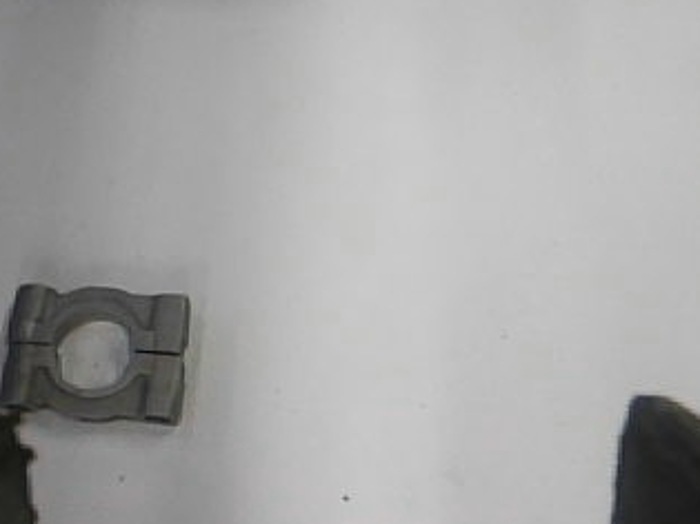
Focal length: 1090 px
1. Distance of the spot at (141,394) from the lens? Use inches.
12 inches.
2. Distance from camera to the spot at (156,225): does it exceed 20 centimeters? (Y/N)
Y.
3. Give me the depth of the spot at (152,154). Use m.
0.36 meters.
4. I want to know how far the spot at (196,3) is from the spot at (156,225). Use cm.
9 centimeters.
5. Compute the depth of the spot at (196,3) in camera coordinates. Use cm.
38 centimeters.
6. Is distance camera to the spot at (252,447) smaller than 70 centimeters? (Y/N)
Y.
